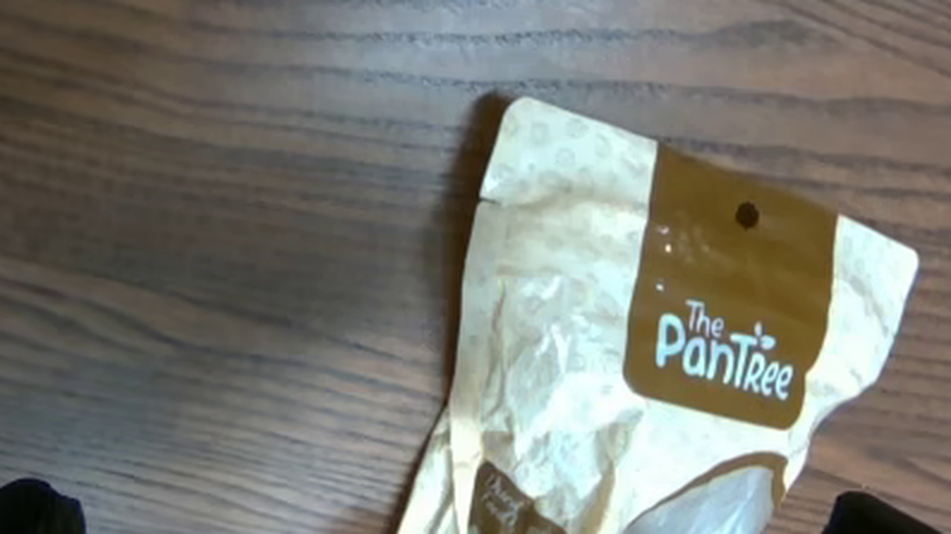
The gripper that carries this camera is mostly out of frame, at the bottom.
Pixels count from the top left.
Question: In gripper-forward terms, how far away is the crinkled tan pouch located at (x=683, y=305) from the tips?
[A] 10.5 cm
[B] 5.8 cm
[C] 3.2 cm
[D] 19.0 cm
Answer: [A]

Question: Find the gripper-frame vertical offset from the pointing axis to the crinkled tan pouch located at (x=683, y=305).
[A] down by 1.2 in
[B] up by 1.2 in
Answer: [A]

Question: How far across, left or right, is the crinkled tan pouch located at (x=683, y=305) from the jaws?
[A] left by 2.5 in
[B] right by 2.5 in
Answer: [B]

